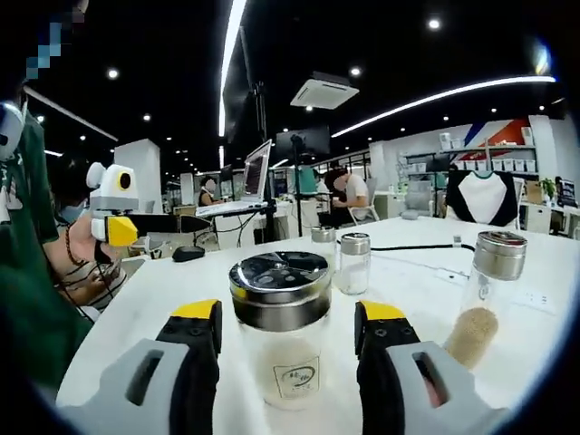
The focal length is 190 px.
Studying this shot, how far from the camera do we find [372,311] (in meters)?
0.09

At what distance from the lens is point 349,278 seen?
0.26 metres

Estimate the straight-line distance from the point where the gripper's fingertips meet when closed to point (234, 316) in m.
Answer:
0.15

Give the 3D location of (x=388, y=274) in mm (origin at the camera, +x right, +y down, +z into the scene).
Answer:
(182, 103, 304)

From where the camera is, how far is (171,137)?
373.6 cm

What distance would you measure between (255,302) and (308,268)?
1.22 inches

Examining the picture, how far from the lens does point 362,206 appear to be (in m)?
2.00

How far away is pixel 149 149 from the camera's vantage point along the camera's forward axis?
3.27 metres

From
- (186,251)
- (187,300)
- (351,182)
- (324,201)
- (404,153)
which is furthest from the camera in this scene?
(404,153)

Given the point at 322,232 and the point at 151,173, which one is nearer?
the point at 322,232

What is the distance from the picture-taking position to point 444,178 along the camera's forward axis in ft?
8.47

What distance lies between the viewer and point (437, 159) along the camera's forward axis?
101.21 inches

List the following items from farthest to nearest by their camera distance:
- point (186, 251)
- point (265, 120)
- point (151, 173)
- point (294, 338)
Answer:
point (151, 173), point (265, 120), point (186, 251), point (294, 338)

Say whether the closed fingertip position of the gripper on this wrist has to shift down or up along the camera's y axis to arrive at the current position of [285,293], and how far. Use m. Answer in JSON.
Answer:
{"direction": "up", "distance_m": 0.025}

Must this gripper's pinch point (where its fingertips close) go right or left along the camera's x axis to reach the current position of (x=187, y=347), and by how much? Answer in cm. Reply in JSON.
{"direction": "left", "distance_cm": 4.6}

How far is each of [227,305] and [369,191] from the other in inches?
83.89

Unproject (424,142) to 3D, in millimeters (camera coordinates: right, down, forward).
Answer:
(3780, -2075, 4019)

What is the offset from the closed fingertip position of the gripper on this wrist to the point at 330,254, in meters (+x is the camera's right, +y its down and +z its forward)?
(0.063, 0.009, 0.201)

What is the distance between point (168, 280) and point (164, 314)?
0.441 ft

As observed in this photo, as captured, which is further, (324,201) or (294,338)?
(324,201)

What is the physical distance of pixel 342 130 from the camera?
455.5 centimetres

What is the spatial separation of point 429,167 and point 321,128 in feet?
8.00

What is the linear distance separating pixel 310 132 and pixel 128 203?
6.409 feet

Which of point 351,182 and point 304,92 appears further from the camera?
point 304,92

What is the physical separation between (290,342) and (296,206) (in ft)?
6.55

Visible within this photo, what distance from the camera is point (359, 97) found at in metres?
3.07

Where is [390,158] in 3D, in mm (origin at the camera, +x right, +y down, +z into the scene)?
(3158, -1842, 5134)
